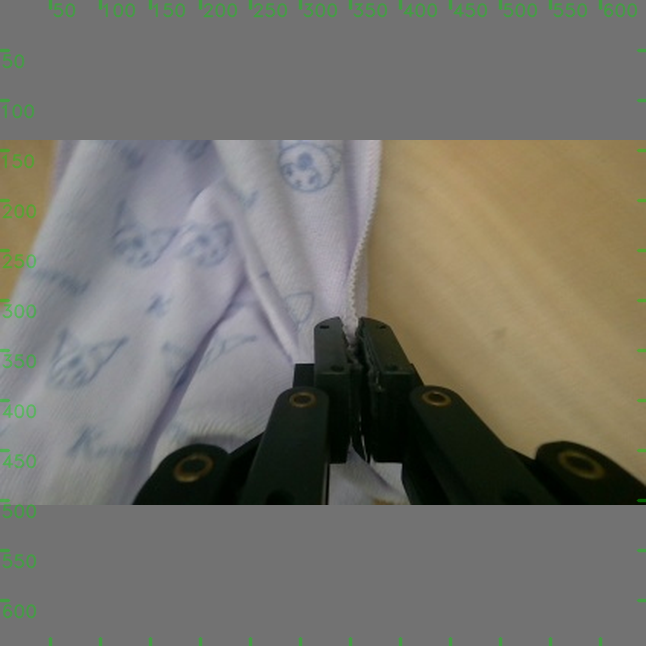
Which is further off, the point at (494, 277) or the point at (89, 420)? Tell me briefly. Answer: I'd go with the point at (494, 277).
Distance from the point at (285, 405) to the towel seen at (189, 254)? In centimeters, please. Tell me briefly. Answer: It's about 9.1cm.
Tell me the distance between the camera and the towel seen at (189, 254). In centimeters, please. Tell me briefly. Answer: About 13.4cm.
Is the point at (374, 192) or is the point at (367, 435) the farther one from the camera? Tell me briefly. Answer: That would be the point at (374, 192).
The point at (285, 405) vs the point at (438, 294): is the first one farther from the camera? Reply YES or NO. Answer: NO
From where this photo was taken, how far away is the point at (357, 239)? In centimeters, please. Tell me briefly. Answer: Approximately 14.0cm.
